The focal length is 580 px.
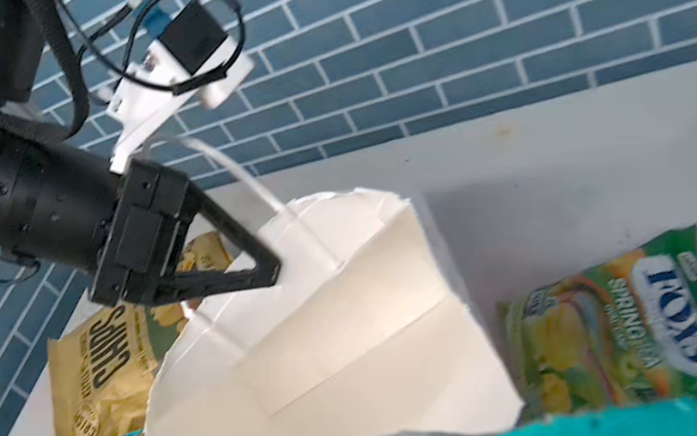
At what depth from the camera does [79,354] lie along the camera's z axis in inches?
23.88

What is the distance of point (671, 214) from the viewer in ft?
1.788

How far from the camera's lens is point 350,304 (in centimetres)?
35.2

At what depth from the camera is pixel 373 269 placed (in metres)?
0.343

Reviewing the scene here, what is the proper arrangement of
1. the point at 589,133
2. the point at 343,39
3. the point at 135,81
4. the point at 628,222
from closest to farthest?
the point at 135,81
the point at 628,222
the point at 589,133
the point at 343,39

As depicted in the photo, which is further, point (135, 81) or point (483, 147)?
point (483, 147)

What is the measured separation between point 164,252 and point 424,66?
52.8 centimetres

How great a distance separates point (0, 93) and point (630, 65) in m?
0.648

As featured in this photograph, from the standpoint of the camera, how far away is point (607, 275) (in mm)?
482

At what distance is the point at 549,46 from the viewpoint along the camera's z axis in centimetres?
68.8

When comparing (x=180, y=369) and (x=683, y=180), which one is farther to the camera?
(x=683, y=180)

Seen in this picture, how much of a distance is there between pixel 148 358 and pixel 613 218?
449mm

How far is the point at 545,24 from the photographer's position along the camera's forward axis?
2.192ft

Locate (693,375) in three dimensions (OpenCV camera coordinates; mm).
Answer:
(215, 94, 422)

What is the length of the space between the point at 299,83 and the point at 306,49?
5.3cm

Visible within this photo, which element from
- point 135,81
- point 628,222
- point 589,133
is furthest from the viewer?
point 589,133

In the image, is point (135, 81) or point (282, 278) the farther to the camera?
point (282, 278)

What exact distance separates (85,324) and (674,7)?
2.260 feet

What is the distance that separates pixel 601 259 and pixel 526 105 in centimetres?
23.0

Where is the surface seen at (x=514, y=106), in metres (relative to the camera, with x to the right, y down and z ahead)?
(0.193, -0.126, 0.752)

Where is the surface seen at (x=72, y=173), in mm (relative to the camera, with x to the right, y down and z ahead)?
(-129, -19, 252)

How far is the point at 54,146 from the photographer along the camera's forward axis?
0.253m

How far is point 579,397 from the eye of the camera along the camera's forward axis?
1.442ft
